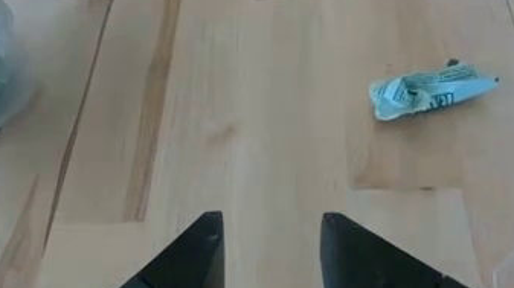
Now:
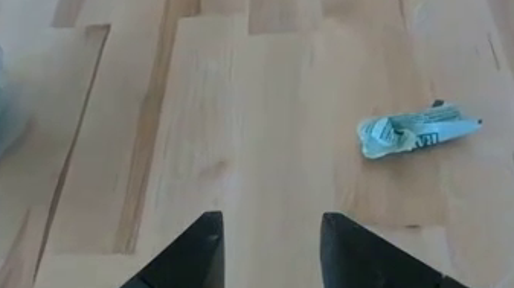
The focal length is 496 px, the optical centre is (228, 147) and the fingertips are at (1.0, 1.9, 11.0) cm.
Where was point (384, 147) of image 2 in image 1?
[397, 108]
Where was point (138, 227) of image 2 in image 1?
[147, 195]
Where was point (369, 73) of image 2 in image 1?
[381, 34]
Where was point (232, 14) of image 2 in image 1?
out of view
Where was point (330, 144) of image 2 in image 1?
[341, 107]
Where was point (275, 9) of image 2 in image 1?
out of view
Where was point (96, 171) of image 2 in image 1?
[104, 139]
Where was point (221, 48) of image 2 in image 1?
[228, 13]
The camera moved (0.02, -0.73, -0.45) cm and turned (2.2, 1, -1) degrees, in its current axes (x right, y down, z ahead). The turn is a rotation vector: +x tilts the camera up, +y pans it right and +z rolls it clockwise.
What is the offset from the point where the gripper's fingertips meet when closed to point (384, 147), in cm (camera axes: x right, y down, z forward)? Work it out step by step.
In image 1: (397, 108)
Lens distortion: small
Without the rotation = (397, 108) rotated by (-2.2, -1, 1) degrees = (388, 130)
Parallax in y = 130 - 147 = -17 px
Pixels from centre = 130 - 147 = -17 px
Depth = (focal length · move down - pixels from centre · move ahead) / parallax = (496 · (-0.73) - (-17) · (-0.45)) / (-17) = (-362.08 - 7.65) / (-17) = -369.73 / (-17) = 21.7 cm
Right of the camera = (x - centre x) · depth / focal length = (384 - 228) · 21.7 / 496 = 6.8 cm
Down from the camera = (y - centre y) · depth / focal length = (147 - 147) · 21.7 / 496 = 0.0 cm
Offset = (right, down, depth) - fingertips = (6.8, 0.0, 21.7) - (1.0, 1.9, 11.0) = (5.8, -1.9, 10.7) cm
Is that point where the fingertips would close? no
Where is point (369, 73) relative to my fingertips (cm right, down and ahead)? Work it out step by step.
In image 1: (381, 34)
Lens distortion: small
Without the rotation = (381, 34) rotated by (-2.2, -1, 1) degrees = (372, 57)
Parallax in y = 57 - 73 = -16 px
Pixels from centre = 57 - 147 = -90 px
Depth = (focal length · move down - pixels from centre · move ahead) / parallax = (496 · (-0.73) - (-90) · (-0.45)) / (-16) = (-362.08 - 40.5) / (-16) = -402.58 / (-16) = 25.2 cm
Right of the camera = (x - centre x) · depth / focal length = (369 - 228) · 25.2 / 496 = 7.2 cm
Down from the camera = (y - centre y) · depth / focal length = (73 - 147) · 25.2 / 496 = -3.8 cm
Offset = (right, down, depth) - fingertips = (7.2, -3.8, 25.2) - (1.0, 1.9, 11.0) = (6.2, -5.7, 14.2) cm
Is that point where the fingertips would close? no
